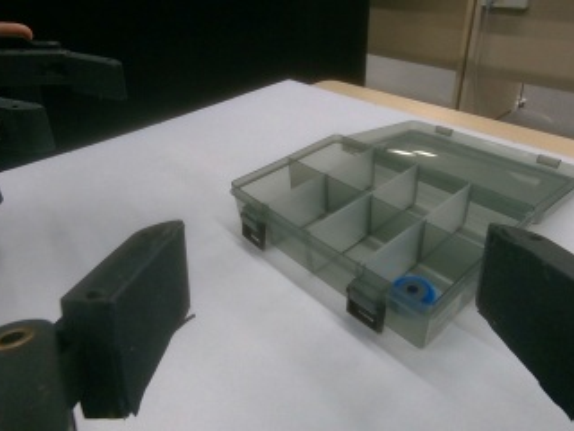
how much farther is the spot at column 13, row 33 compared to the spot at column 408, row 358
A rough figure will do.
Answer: 4 centimetres.
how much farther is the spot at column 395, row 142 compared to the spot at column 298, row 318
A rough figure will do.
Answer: 18 centimetres.
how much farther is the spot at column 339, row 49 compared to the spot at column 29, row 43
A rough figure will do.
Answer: 118 centimetres.
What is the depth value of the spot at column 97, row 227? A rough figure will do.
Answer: 37 centimetres.
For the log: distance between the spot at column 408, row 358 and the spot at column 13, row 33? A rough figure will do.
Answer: 33 centimetres.
